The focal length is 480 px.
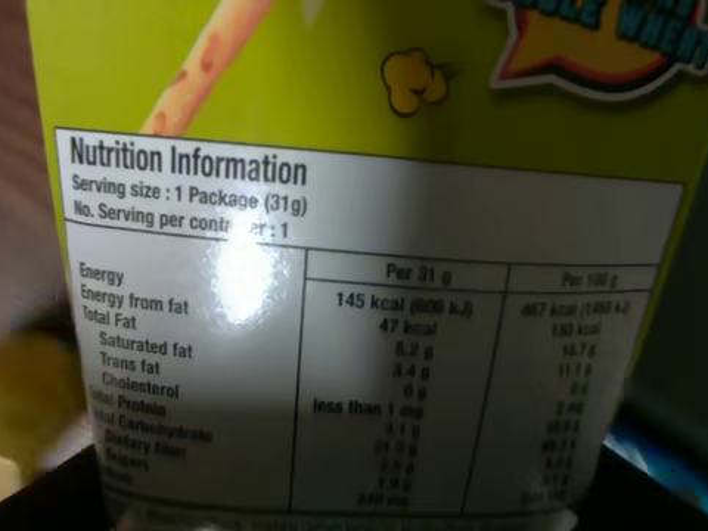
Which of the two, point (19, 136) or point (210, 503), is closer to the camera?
point (210, 503)

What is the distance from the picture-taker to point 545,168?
0.175ft

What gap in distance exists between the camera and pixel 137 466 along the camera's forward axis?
6.2 cm

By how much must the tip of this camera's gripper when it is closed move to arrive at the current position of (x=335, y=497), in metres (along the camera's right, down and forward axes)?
(0.000, -0.003, -0.033)

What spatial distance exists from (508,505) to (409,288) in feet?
0.11

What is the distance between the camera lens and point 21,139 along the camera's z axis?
0.21 meters

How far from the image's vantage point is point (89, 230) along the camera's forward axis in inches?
2.16

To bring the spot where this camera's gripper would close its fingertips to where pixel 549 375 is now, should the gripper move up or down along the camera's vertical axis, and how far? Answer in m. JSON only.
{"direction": "up", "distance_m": 0.020}

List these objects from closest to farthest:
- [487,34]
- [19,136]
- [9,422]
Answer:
[487,34] < [9,422] < [19,136]

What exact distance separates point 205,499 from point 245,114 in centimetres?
4.9

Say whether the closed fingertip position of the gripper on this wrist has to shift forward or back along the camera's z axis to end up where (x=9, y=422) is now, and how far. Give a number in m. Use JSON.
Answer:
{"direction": "forward", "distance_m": 0.066}

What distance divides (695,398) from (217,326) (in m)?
0.22

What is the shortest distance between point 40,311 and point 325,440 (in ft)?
0.72

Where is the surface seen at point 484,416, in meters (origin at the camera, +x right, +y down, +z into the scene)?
(0.016, 0.019, 0.061)

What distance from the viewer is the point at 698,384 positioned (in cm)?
20.5

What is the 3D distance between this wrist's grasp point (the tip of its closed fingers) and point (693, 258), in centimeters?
20.3

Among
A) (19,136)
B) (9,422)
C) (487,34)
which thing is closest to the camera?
(487,34)

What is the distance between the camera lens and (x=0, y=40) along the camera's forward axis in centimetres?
20.9

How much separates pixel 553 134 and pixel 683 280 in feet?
0.67

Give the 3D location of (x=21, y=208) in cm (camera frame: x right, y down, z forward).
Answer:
(-15.5, -2.7, 21.9)

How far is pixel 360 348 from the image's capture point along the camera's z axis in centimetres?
5.7

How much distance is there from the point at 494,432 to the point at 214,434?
0.04 metres

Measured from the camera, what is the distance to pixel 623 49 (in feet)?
0.17

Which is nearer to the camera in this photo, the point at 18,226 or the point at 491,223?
the point at 491,223

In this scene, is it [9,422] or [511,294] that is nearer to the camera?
[511,294]

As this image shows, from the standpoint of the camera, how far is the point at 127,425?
0.200 ft

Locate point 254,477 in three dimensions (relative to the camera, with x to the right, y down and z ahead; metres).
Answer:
(-0.013, 0.027, 0.062)
